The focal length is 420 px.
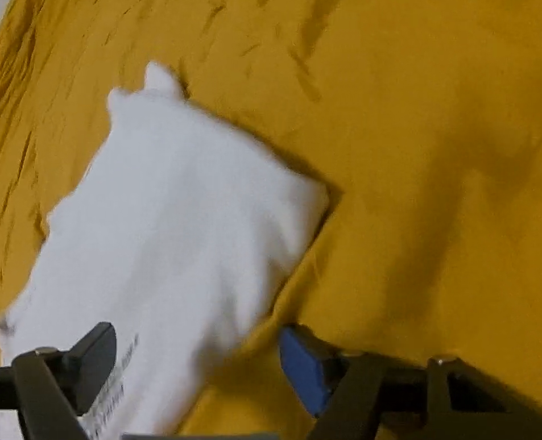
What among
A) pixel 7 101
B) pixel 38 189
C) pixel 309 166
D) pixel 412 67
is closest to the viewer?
pixel 412 67

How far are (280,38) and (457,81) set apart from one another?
0.128 meters

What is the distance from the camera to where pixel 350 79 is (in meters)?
0.179

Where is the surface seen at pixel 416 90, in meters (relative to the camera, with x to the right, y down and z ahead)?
(0.055, -0.047, 0.147)

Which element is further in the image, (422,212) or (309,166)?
(309,166)

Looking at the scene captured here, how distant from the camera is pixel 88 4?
0.940m

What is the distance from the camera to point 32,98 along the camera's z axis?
1.106 m

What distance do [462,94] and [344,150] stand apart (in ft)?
0.180

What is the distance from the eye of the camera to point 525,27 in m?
0.118

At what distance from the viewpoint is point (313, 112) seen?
0.630 feet

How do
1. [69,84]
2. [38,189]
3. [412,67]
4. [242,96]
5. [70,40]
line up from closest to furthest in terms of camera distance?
1. [412,67]
2. [242,96]
3. [38,189]
4. [69,84]
5. [70,40]

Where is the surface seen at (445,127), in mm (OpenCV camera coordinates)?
(59, -31, 132)

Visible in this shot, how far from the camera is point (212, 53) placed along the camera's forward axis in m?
0.291

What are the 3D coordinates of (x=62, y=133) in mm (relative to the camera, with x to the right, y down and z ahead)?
(-323, -140, 607)

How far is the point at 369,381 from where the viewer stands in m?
0.083

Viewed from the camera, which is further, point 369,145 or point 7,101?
point 7,101

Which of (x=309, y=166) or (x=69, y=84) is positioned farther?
(x=69, y=84)

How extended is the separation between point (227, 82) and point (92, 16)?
0.790 meters

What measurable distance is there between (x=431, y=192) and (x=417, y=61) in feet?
0.183

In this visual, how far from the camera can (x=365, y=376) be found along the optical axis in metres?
0.085

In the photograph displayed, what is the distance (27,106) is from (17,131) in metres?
0.086

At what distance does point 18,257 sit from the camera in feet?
1.911

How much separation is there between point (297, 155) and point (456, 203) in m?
0.084
